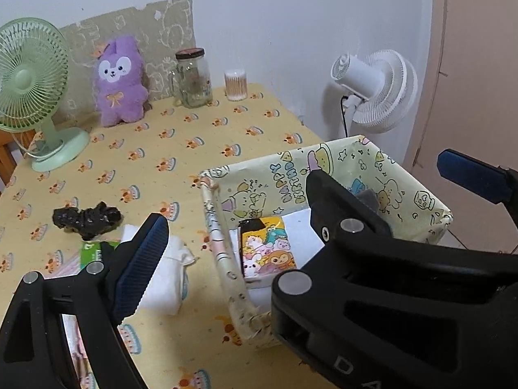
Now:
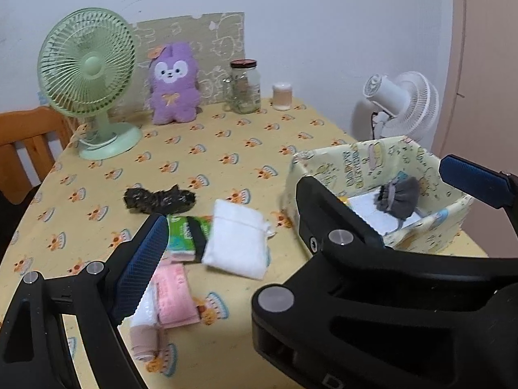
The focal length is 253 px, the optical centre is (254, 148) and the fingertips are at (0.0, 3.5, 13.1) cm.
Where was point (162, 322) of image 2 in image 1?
[82, 351]
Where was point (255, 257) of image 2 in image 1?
[165, 292]
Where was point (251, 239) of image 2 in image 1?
[161, 271]
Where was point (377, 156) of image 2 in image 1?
[322, 164]
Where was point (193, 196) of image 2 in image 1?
[119, 213]
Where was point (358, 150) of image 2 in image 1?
[292, 160]
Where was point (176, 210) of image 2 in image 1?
[102, 230]
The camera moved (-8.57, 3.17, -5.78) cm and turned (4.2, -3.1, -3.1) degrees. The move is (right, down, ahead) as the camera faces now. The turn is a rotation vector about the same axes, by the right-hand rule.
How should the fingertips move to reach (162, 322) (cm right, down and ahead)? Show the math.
Same point in image 1: (82, 351)
Lens distortion: too large to triangulate
Estimated depth ≈ 19.5 cm
Right of the camera ≈ -9.2 cm
Down from the camera ≈ 17.2 cm
From the fingertips = (right, down, depth) - fingertips = (-9.2, 17.2, 19.5) - (0.0, 3.5, 13.1) = (-9.2, 13.7, 6.4) cm
Between the fingers? no
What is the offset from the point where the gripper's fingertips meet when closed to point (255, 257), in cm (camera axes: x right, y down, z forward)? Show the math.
Same point in image 1: (165, 292)
Lens distortion: too large to triangulate
Estimated depth ≈ 25.4 cm
Right of the camera ≈ 0.1 cm
Down from the camera ≈ 11.7 cm
From the fingertips = (right, down, depth) - fingertips = (0.1, 11.7, 25.4) - (0.0, 3.5, 13.1) = (0.1, 8.2, 12.3) cm
Between the fingers? no
